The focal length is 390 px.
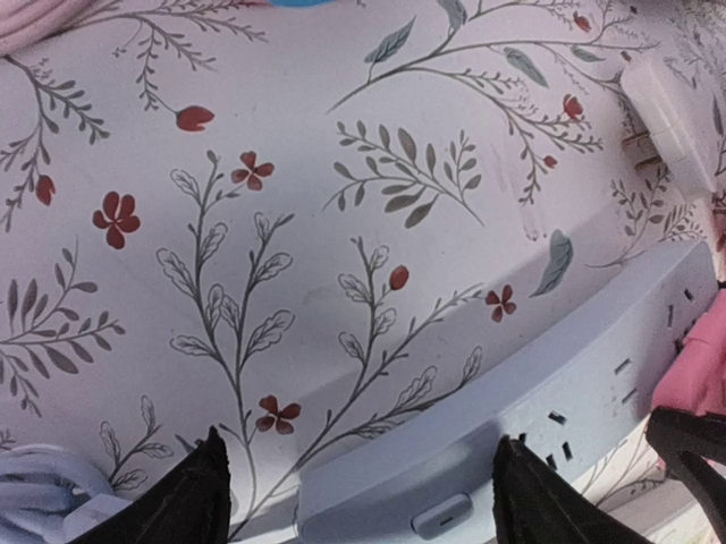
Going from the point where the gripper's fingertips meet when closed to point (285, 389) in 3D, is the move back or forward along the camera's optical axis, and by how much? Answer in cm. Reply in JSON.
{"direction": "forward", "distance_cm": 2.0}

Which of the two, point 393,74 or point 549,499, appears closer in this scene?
point 549,499

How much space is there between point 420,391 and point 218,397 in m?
0.07

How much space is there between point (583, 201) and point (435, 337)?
0.08m

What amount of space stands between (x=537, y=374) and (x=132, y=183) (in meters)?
0.14

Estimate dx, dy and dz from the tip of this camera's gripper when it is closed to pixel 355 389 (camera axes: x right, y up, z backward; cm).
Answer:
(-0.2, 1.3, -2.4)

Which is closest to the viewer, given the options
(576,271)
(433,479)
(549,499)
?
(549,499)

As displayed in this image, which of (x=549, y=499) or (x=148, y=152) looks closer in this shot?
(x=549, y=499)

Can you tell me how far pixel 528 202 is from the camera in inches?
5.11

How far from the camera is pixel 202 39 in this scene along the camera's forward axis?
10.7 cm

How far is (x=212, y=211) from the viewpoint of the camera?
109 mm

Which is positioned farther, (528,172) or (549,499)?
(528,172)

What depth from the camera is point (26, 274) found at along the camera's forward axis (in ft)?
0.31

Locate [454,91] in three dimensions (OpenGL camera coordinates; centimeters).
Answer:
(3.3, 6.2, -12.4)

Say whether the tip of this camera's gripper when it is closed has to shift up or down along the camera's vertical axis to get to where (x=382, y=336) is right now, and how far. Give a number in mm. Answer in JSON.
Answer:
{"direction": "up", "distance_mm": 30}

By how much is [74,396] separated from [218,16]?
0.14m

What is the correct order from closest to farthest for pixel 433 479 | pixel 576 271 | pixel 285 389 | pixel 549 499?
pixel 549 499 → pixel 433 479 → pixel 285 389 → pixel 576 271

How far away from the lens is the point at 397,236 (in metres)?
0.12

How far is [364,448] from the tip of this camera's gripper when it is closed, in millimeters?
20

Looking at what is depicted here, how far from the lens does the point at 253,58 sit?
0.11m

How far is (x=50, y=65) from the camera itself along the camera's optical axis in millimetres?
95

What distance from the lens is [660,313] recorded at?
0.10 metres

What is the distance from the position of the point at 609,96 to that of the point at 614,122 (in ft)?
0.04

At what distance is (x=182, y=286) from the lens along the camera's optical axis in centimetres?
10.7

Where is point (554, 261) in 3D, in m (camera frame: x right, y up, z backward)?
(0.072, 0.002, -0.132)

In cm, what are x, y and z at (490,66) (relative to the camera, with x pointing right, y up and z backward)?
(4.9, 7.6, -12.7)

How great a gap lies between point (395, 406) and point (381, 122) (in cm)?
9.2
